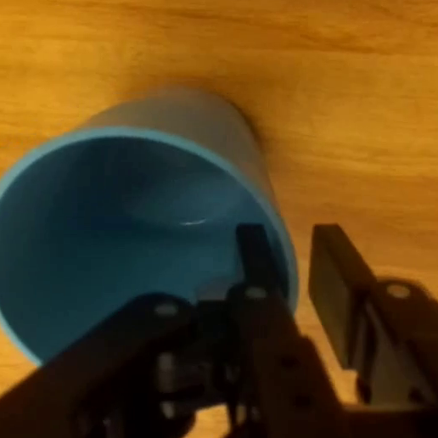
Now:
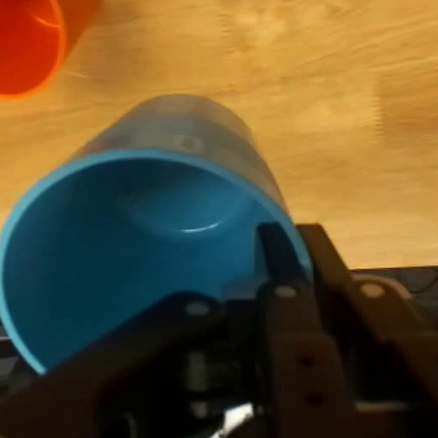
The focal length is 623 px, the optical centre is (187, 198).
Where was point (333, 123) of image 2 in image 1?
hidden
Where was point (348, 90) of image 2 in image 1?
hidden
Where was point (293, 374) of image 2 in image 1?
on the gripper
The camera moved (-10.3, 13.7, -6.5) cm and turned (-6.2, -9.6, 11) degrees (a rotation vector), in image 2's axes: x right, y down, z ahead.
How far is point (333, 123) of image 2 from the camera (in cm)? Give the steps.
Same point in image 1: hidden, so can't triangulate
Depth: about 38.2 cm
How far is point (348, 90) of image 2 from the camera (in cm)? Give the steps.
Same point in image 1: hidden, so can't triangulate
Depth: about 36.8 cm
